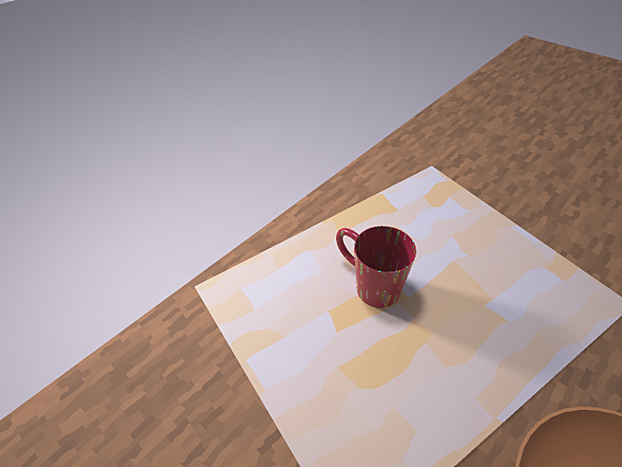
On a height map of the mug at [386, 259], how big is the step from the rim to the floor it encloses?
0.082 meters
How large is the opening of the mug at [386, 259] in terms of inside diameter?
0.072 meters
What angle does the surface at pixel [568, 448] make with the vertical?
47°
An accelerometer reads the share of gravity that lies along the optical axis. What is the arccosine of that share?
43°
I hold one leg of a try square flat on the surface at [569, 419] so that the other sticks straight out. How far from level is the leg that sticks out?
23°
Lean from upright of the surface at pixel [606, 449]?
47°
